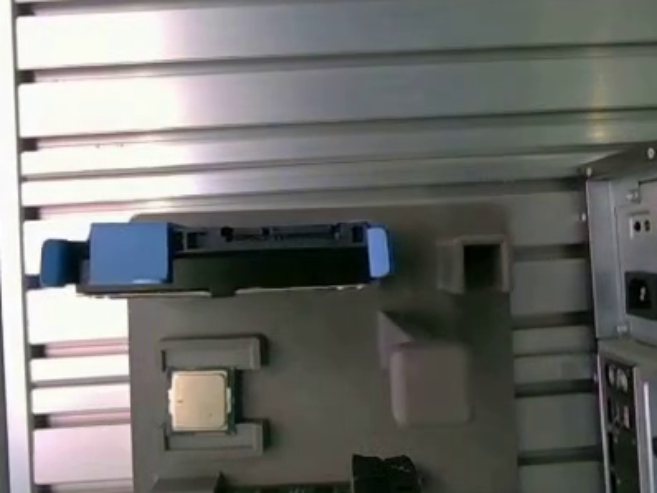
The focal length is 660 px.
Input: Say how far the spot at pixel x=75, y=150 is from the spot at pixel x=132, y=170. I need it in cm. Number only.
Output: 3.5
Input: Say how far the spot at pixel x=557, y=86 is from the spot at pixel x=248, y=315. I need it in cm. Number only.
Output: 22.5
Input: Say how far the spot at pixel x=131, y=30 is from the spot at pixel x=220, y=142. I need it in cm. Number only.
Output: 8.4
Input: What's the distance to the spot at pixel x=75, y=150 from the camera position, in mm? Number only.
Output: 377
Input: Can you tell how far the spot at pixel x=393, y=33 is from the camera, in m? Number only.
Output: 0.378
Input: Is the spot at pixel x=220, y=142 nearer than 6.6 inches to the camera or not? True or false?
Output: false
